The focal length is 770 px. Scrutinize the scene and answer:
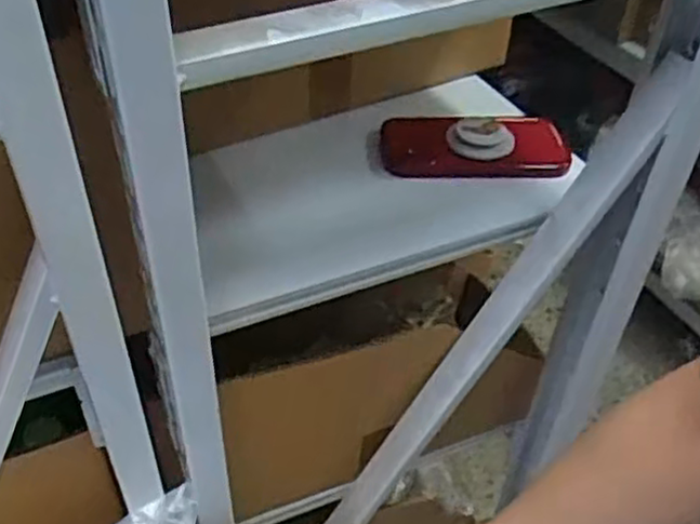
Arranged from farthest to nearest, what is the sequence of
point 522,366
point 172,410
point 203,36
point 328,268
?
point 522,366 → point 328,268 → point 172,410 → point 203,36

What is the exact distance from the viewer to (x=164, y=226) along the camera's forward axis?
1.332 ft

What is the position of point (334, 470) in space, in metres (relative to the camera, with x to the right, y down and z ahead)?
(-0.016, 0.202, 0.747)

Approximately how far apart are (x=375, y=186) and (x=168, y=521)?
319mm

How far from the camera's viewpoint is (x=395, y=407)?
2.336 ft

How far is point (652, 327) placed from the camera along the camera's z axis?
1.495 m

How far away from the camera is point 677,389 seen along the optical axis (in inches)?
15.59

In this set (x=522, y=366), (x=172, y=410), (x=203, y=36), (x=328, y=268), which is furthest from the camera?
(x=522, y=366)

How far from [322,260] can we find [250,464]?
0.254 meters

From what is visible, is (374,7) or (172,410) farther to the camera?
(172,410)

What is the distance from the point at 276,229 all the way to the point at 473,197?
6.63 inches

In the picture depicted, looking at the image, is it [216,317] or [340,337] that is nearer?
[216,317]

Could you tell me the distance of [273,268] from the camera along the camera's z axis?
1.898 ft

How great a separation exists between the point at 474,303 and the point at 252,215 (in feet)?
1.233

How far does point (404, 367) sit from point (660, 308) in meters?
0.933

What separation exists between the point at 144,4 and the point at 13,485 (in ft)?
1.443

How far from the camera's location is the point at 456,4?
397mm

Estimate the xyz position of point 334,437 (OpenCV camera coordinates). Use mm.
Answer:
(-15, 164, 725)

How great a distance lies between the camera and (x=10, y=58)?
1.004ft

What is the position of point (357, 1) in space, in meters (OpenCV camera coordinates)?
(0.003, -0.133, 0.396)

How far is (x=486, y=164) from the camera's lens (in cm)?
66.6

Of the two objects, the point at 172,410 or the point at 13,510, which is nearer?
the point at 172,410

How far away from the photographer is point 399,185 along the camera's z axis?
2.162 feet
